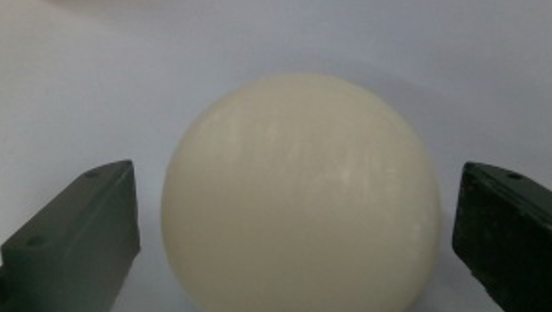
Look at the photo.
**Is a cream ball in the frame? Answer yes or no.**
yes

